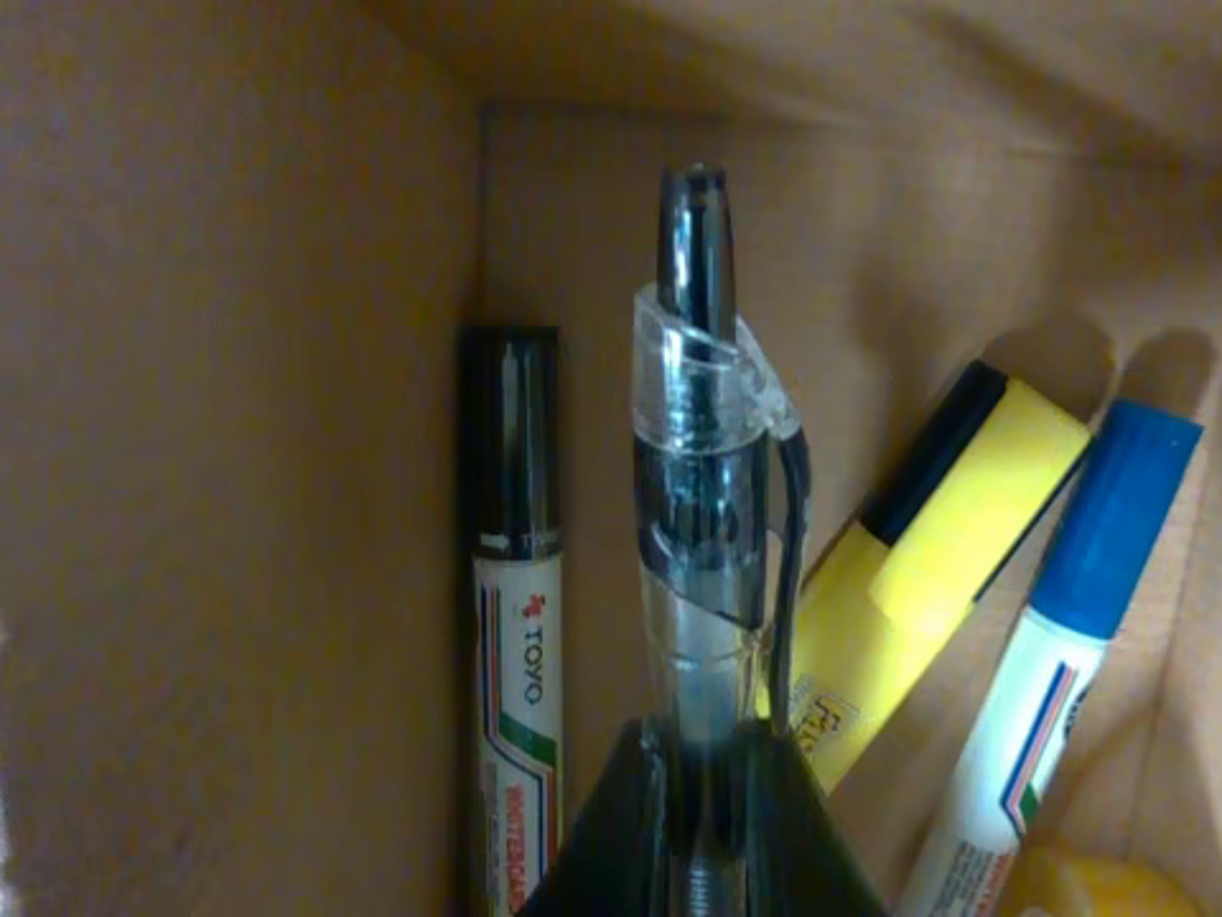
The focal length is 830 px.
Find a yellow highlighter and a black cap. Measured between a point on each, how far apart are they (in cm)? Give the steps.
Yellow highlighter: pixel (920, 551), depth ~ 13.4 cm
Black cap: pixel (507, 355), depth ~ 13.5 cm
Gap across the image ~ 7.4 cm
Depth gap = 13.5 - 13.4 = 0.1 cm
Distance = sqrt(gap across the image**2 + depth gap**2) = sqrt(7.4**2 + 0.1**2) = 7.4 cm
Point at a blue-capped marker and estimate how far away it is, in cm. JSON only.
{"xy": [1141, 447], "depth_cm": 13.5}
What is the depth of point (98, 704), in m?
0.060
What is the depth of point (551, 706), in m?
0.148
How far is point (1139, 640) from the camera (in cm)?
15.0
